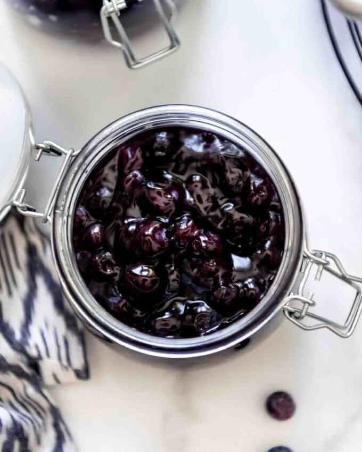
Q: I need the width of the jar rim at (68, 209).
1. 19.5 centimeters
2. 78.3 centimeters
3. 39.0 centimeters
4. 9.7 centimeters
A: 4
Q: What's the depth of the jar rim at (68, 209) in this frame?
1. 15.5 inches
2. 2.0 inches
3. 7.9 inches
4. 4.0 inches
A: 1
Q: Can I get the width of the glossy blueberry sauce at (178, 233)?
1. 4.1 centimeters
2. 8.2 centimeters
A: 2
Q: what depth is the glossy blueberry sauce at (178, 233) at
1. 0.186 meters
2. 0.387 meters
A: 2
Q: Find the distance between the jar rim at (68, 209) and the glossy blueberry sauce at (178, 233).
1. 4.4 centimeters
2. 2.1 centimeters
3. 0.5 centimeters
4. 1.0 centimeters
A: 1
